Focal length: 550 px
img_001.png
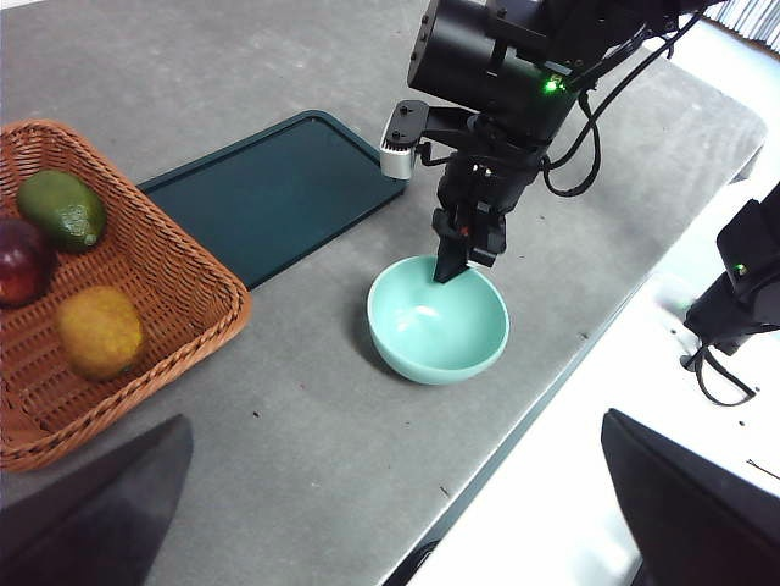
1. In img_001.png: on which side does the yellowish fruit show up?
Left.
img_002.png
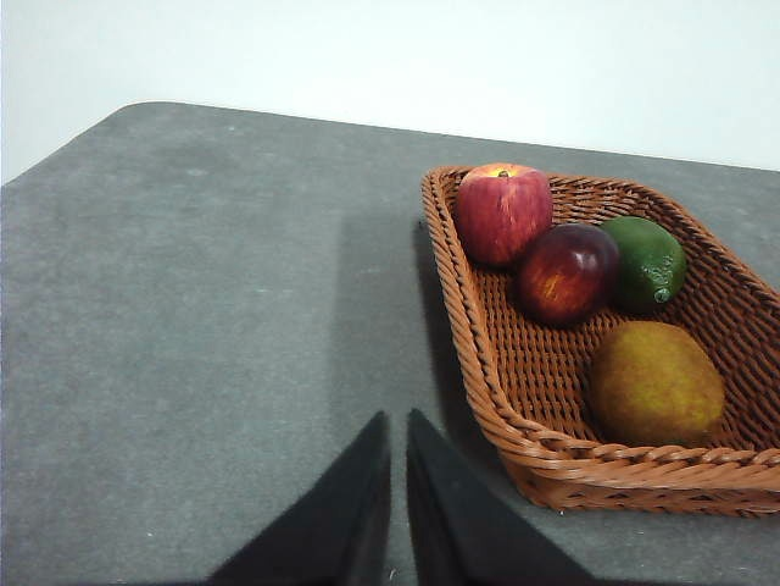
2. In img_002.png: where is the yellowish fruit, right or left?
Right.
